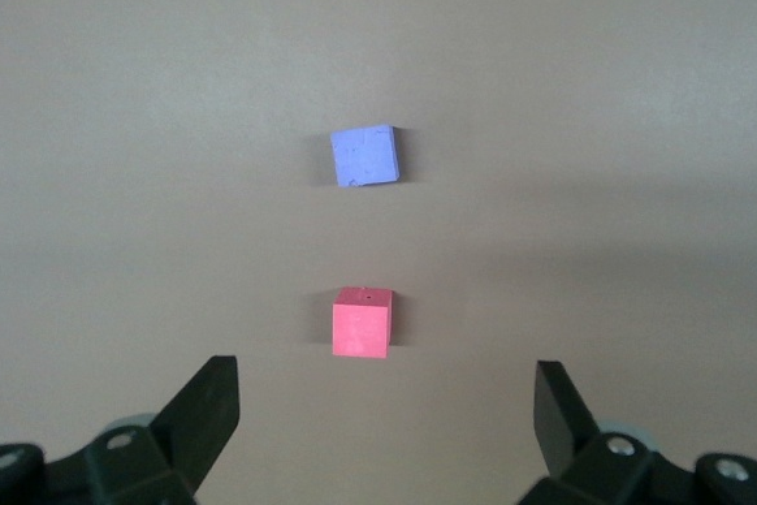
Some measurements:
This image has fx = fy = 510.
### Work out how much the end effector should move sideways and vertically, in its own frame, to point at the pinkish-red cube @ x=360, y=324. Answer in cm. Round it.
The in-plane displacement from the gripper axis to the pinkish-red cube @ x=360, y=324 amounts to 5 centimetres to the left and 11 centimetres down.

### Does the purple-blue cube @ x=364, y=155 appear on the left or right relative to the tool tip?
With respect to the fingers, the purple-blue cube @ x=364, y=155 is located on the left.

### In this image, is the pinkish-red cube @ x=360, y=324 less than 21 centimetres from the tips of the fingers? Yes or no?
no

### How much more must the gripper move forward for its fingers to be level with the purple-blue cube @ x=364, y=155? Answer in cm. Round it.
The axial distance from the jaws to the purple-blue cube @ x=364, y=155 is 37 centimetres.

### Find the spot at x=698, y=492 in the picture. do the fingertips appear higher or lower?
In the picture, the fingertips appear higher than the spot at x=698, y=492.

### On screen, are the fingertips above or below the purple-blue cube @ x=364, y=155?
In the photo, the fingertips are below the purple-blue cube @ x=364, y=155.

